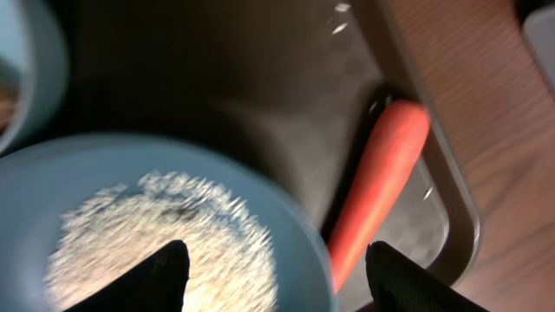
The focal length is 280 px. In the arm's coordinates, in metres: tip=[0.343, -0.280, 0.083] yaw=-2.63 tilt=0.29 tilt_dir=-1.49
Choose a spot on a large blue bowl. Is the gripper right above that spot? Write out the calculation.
Large blue bowl: at (55, 172)
Going straight down, the gripper lands at: (265, 201)
Error right in the image ≈ -0.106 m
Error up in the image ≈ 0.016 m
Image right, in the arm's axes = (cos(yaw), sin(yaw)) = (cos(-2.63), sin(-2.63)) = (-0.872, -0.490)
Image up, in the arm's axes = (-sin(yaw), cos(yaw)) = (0.490, -0.872)
Move = error right × image right + error up × image up = -0.106 × (-0.872, -0.490) + 0.016 × (0.490, -0.872) = (0.100, 0.038) m
New position = tip + move = (0.343, -0.280) + (0.100, 0.038) = (0.443, -0.242) m
Length of the move = √(0.100² + 0.038²) = 0.107 m
Lined up (within 0.02 m)? 0.107 ≥ 0.02, so no
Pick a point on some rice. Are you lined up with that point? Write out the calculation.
Rice: at (122, 225)
Going straight down, the gripper lands at: (265, 201)
Error right in the image ≈ -0.086 m
Error up in the image ≈ -0.024 m
Image right, in the arm's axes = (cos(yaw), sin(yaw)) = (cos(-2.63), sin(-2.63)) = (-0.872, -0.490)
Image up, in the arm's axes = (-sin(yaw), cos(yaw)) = (0.490, -0.872)
Move = error right × image right + error up × image up = -0.086 × (-0.872, -0.490) + (-0.024) × (0.490, -0.872) = (0.063, 0.063) m
New position = tip + move = (0.343, -0.280) + (0.063, 0.063) = (0.406, -0.217) m
Length of the move = √(0.063² + 0.063²) = 0.089 m
Lined up (within 0.02 m)? 0.089 ≥ 0.02, so no
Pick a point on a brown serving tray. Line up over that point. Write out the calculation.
Brown serving tray: at (234, 76)
Going straight down, the gripper lands at: (265, 201)
Error right in the image ≈ -0.016 m
Error up in the image ≈ 0.066 m
Image right, in the arm's axes = (cos(yaw), sin(yaw)) = (cos(-2.63), sin(-2.63)) = (-0.872, -0.490)
Image up, in the arm's axes = (-sin(yaw), cos(yaw)) = (0.490, -0.872)
Move = error right × image right + error up × image up = -0.016 × (-0.872, -0.490) + 0.066 × (0.490, -0.872) = (0.046, -0.050) m
New position = tip + move = (0.343, -0.280) + (0.046, -0.050) = (0.389, -0.330) m
Length of the move = √(0.046² + (-0.050)²) = 0.068 m
Lined up before moving (within 0.02 m)? 0.068 ≥ 0.02, so no
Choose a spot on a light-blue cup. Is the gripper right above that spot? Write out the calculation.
Light-blue cup: at (33, 55)
Going straight down, the gripper lands at: (265, 201)
Error right in the image ≈ -0.092 m
Error up in the image ≈ 0.069 m
Image right, in the arm's axes = (cos(yaw), sin(yaw)) = (cos(-2.63), sin(-2.63)) = (-0.872, -0.490)
Image up, in the arm's axes = (-sin(yaw), cos(yaw)) = (0.490, -0.872)
Move = error right × image right + error up × image up = -0.092 × (-0.872, -0.490) + 0.069 × (0.490, -0.872) = (0.114, -0.015) m
New position = tip + move = (0.343, -0.280) + (0.114, -0.015) = (0.457, -0.295) m
Length of the move = √(0.114² + (-0.015)²) = 0.115 m
Lined up (within 0.02 m)? 0.115 ≥ 0.02, so no
